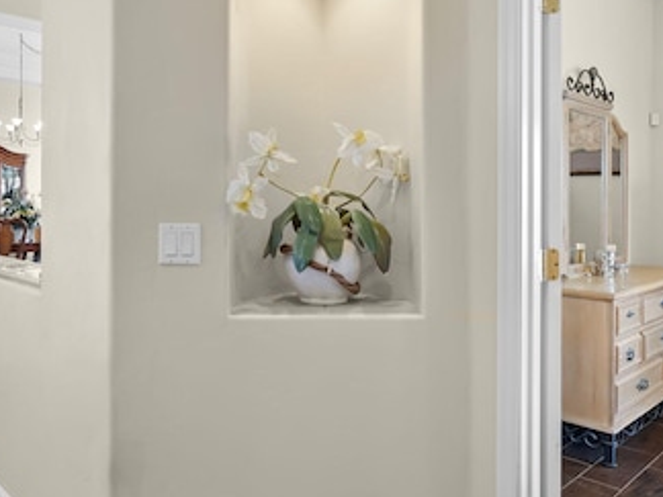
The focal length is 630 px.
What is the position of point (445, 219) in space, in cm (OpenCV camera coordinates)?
(29, -8, 167)

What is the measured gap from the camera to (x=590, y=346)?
10.00ft

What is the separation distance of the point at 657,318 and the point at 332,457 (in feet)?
8.04

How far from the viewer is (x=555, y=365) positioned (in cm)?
169

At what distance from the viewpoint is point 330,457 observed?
66.8 inches

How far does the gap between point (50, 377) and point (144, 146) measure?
852mm

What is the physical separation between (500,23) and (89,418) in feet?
5.02

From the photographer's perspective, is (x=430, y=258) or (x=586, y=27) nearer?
(x=430, y=258)

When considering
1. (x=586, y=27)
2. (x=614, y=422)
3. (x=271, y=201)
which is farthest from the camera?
(x=586, y=27)

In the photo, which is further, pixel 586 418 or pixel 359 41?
pixel 586 418

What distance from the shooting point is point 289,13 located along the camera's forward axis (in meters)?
1.94

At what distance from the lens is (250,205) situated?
64.1 inches

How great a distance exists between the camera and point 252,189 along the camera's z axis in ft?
5.35

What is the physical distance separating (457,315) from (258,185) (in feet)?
2.03

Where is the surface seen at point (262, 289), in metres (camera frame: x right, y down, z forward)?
(-0.21, 0.12, 1.91)

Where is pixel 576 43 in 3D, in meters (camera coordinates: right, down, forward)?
(1.38, -1.16, 3.60)

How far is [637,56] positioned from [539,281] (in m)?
3.37

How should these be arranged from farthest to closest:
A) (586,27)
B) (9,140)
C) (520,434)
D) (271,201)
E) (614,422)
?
(9,140), (586,27), (614,422), (271,201), (520,434)

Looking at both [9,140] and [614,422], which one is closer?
[614,422]

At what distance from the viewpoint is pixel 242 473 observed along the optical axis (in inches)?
67.1

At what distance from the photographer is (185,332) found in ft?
5.51

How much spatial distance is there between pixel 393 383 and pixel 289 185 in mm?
692

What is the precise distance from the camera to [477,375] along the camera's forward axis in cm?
168
